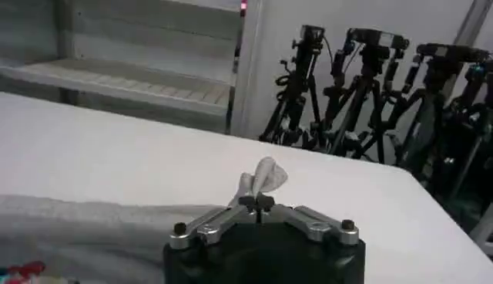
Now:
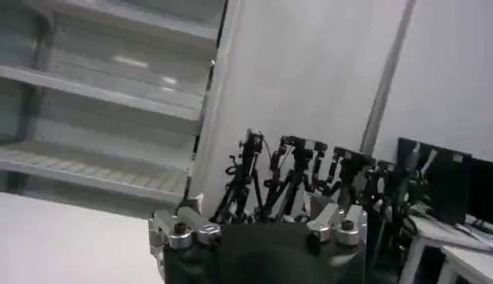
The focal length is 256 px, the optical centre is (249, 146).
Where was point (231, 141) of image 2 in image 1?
[281, 48]
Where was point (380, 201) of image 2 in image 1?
[477, 115]
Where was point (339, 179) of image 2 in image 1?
[422, 86]
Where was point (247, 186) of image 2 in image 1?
[303, 95]
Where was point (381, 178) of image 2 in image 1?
[485, 84]
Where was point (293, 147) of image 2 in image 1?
[363, 45]
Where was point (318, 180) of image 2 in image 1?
[391, 90]
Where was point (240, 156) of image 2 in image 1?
[294, 60]
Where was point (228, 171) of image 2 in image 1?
[279, 82]
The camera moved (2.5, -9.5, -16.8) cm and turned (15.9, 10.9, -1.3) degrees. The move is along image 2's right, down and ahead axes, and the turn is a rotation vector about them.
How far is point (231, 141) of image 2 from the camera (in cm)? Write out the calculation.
Same point in image 1: (281, 48)
Lens distortion: small
With the camera's turn undone = (281, 48) rotated by (-15.9, -10.9, 1.3) degrees = (233, 124)
Shift in y = 124 - 141 = -17 px
Pixels from centre = 124 - 146 = -22 px
Depth = (focal length · move down - pixels from centre · move ahead) / shift = (256 · (-9.5) - (-22) · (-16.8)) / (-17) = (-2432 - 369.6) / (-17) = -2801.6 / (-17) = 164.8 cm
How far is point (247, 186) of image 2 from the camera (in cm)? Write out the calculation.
Same point in image 1: (303, 95)
Lens distortion: small
With the camera's turn undone = (303, 95) rotated by (-15.9, -10.9, 1.3) degrees = (253, 168)
Shift in y = 168 - 186 = -18 px
Pixels from centre = 168 - 146 = 22 px
Depth = (focal length · move down - pixels from centre · move ahead) / shift = (256 · (-9.5) - 22 · (-16.8)) / (-18) = (-2432 - (-369.6)) / (-18) = -2062.4 / (-18) = 114.6 cm
